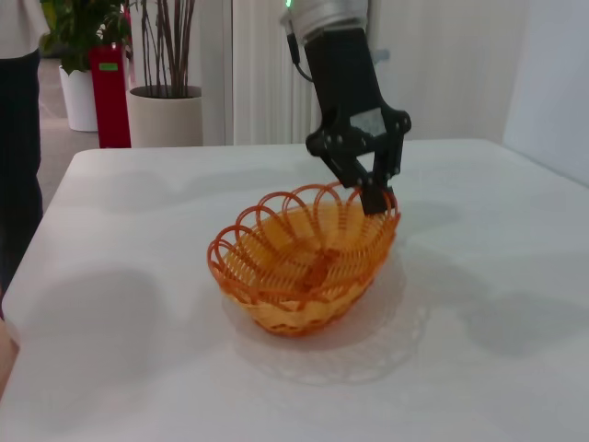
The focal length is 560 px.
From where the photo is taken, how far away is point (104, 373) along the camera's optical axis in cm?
32.2

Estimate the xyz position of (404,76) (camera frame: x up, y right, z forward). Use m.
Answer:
(0.364, 0.261, 1.404)

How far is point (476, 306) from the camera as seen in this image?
40.1cm

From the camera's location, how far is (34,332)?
358 millimetres

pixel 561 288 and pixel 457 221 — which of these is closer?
pixel 561 288

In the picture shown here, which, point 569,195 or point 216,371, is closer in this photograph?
point 216,371

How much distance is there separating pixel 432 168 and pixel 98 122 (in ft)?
10.334

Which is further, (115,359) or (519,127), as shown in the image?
(519,127)

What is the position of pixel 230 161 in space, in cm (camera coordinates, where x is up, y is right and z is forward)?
(7.7, -8.9, 71.2)

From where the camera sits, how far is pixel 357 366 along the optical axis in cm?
33.4

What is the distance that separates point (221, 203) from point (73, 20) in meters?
3.447

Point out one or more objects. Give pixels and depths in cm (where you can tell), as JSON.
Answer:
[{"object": "potted plant", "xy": [167, 110], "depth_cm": 241.7}, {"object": "basket", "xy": [294, 267]}, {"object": "person", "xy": [18, 138], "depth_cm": 127.0}]

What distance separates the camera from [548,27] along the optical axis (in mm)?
742

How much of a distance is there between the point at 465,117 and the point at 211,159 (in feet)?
1.840

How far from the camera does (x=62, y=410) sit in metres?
0.294

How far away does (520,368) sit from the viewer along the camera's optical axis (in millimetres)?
335

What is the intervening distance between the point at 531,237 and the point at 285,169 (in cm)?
29.8

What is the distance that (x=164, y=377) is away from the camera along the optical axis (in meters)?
0.320
